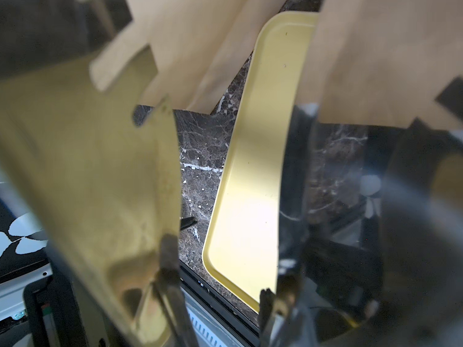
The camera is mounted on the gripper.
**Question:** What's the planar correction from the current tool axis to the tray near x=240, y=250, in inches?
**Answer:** You'd move 1.4 in right and 6.4 in down.

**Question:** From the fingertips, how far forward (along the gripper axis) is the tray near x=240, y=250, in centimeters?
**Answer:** That'd be 19.7 cm.

